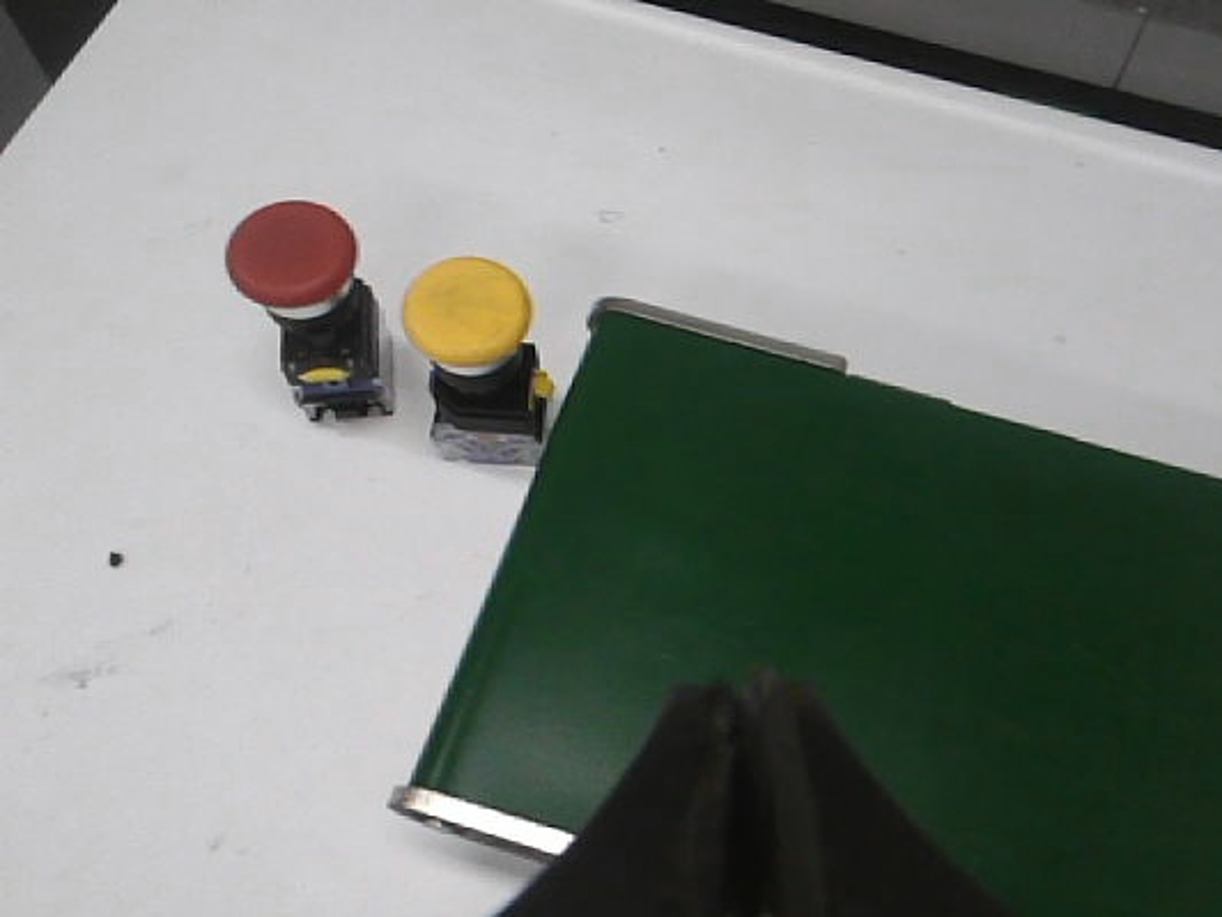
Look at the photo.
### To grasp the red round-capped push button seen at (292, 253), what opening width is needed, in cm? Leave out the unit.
3.7

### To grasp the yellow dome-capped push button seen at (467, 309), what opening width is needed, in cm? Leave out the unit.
3.7

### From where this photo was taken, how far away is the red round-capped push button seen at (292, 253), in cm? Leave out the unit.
34.0

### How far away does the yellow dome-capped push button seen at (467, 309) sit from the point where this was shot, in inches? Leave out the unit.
13.2

